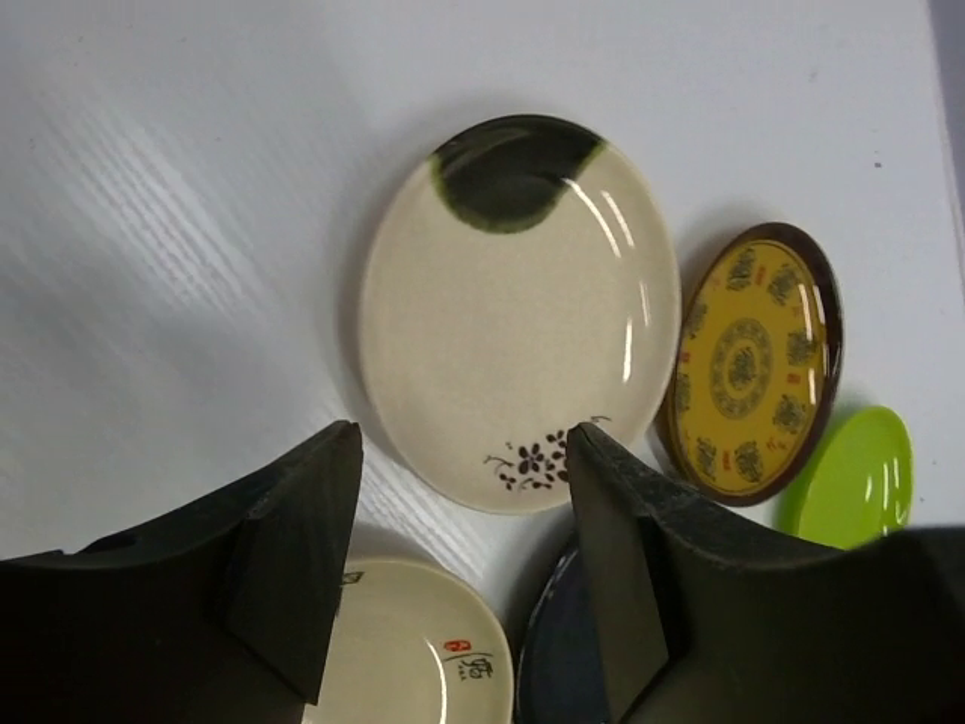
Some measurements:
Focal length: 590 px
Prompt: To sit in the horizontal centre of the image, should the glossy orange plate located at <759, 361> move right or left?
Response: Left

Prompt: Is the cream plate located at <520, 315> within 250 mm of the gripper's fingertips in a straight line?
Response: Yes

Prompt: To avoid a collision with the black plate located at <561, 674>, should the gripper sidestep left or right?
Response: Left

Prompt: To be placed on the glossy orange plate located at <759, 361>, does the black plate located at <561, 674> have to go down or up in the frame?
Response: Up

